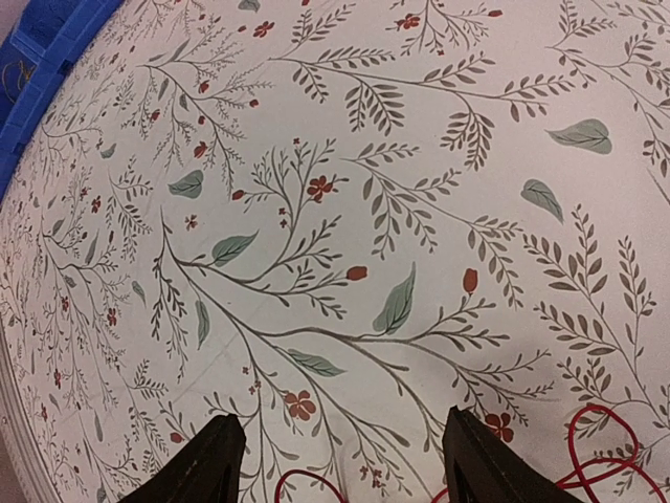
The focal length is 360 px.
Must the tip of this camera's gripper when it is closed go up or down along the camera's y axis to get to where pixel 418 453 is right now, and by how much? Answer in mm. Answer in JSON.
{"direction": "down", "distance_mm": 35}

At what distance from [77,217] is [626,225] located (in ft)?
1.300

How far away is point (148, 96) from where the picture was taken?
10.29 inches

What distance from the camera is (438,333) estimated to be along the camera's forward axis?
141 millimetres

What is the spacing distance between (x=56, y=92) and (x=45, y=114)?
3.7 cm

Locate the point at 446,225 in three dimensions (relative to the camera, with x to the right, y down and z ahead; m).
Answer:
(0.047, -0.010, 0.149)

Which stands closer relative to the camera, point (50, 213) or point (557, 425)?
point (557, 425)

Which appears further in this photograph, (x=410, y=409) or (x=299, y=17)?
(x=299, y=17)

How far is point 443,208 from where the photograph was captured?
15.1 centimetres

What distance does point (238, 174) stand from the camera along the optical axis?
0.652ft

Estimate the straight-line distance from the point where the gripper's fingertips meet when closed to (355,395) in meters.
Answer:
0.058

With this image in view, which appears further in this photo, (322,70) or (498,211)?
(322,70)

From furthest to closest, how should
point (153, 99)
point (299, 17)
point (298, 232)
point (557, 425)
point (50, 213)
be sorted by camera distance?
point (50, 213) → point (153, 99) → point (299, 17) → point (298, 232) → point (557, 425)

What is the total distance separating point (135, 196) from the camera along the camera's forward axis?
9.30 inches

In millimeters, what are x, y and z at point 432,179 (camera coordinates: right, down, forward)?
(43, -31, 155)

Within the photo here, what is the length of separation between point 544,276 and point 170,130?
0.834 feet

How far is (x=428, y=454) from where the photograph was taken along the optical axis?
0.132m

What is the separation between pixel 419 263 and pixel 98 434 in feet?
0.892

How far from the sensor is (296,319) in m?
0.167

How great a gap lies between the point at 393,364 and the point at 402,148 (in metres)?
0.099

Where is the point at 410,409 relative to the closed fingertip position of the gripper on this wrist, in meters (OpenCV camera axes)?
(0.030, 0.016, 0.046)

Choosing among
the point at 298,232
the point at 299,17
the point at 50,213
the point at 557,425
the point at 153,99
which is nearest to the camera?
the point at 557,425

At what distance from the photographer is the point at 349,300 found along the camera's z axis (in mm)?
159

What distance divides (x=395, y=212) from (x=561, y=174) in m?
0.078

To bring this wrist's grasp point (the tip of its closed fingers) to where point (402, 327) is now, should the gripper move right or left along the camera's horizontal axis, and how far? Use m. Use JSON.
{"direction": "right", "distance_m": 0.027}

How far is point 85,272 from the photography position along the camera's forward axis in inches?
9.81

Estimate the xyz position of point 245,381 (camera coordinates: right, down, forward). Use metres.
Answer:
(-0.047, 0.068, 0.172)
